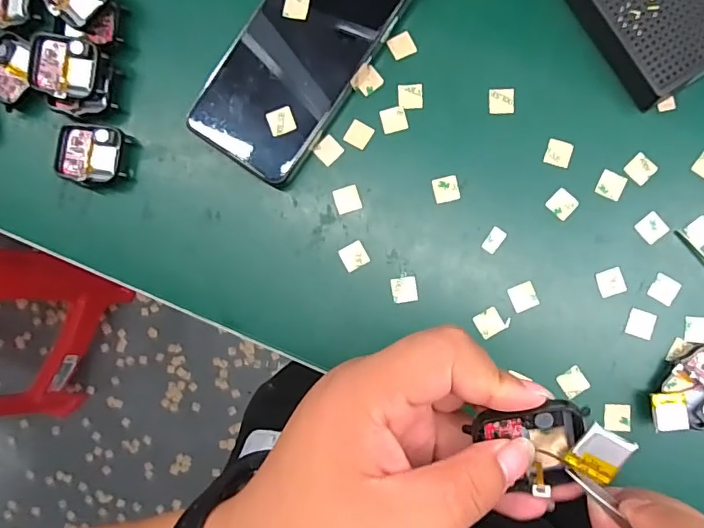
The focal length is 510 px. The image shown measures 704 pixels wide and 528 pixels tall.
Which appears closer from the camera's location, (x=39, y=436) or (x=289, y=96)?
(x=289, y=96)

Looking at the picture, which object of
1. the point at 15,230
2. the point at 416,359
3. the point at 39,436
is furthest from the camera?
the point at 39,436

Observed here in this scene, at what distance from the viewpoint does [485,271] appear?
308 millimetres

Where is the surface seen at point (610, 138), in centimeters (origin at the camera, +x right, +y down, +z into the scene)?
(16.2, -7.8, 29.8)

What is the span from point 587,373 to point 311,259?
0.609ft

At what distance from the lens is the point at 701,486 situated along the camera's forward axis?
10.69 inches

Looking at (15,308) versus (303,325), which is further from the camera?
(15,308)

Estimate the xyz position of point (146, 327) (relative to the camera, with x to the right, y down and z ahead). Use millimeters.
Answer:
(-420, 133, 1116)

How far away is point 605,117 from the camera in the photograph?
0.300m

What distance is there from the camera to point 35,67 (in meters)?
0.348

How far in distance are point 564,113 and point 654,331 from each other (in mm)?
146

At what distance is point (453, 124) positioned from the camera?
318 millimetres

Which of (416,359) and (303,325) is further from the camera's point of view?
(303,325)

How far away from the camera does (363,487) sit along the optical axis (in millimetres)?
171

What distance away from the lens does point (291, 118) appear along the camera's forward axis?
0.326 m

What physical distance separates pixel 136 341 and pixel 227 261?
87.5cm

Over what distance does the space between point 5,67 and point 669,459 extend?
0.487 meters

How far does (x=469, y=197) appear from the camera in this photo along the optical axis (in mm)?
313

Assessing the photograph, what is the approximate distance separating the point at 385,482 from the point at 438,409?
1.68 inches

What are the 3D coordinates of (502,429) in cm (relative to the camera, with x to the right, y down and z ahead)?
(6.0, 6.5, 19.1)

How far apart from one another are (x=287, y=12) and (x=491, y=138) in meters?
0.150

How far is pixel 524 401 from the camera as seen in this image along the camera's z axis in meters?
0.181

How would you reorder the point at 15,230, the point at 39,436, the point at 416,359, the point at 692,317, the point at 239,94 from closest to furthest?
the point at 416,359
the point at 692,317
the point at 239,94
the point at 15,230
the point at 39,436
